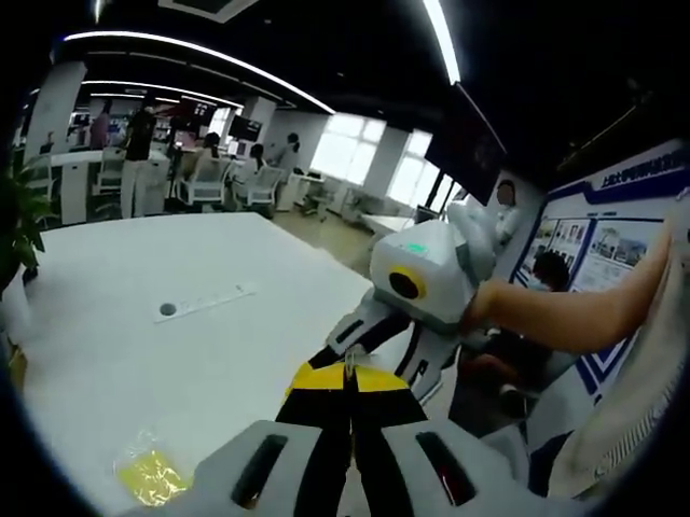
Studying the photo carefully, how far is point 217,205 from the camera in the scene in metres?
2.54

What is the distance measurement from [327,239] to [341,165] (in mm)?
2475

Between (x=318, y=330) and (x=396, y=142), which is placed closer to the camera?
(x=318, y=330)

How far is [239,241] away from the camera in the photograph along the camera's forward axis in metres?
0.81

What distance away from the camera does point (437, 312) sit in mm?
140

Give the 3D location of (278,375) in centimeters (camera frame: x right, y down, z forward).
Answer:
(-13.2, 21.9, 37.4)

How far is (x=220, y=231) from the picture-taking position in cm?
82.8

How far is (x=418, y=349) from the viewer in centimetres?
15.6

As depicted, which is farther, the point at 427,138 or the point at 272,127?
the point at 272,127

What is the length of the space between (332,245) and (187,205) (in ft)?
7.26

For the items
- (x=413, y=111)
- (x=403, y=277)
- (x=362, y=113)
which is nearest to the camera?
(x=403, y=277)

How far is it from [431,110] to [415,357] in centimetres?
447.4

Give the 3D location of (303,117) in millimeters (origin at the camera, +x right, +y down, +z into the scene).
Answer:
(-1286, -3958, 5482)

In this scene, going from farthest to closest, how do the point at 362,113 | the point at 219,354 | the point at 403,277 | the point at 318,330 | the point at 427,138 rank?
the point at 362,113
the point at 427,138
the point at 318,330
the point at 219,354
the point at 403,277

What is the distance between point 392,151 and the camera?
4.71m

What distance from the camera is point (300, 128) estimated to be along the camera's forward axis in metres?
5.55

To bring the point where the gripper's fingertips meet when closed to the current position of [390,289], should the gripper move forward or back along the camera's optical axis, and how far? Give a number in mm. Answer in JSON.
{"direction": "forward", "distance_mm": 36}

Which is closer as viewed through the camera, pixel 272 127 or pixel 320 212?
pixel 320 212

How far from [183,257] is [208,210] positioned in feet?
7.67

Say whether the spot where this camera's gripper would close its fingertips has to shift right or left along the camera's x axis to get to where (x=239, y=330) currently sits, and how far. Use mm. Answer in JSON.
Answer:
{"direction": "left", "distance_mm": 232}

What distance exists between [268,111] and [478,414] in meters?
7.65

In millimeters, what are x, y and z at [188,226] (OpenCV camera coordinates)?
(-650, -128, 751)

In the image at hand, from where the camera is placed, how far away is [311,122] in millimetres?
5411

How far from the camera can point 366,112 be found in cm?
467.9

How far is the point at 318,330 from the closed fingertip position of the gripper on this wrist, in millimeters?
441

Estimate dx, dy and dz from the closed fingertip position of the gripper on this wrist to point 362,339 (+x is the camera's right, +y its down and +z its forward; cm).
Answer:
(1.4, 1.6, 5.4)

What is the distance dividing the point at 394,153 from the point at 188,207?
4253 millimetres
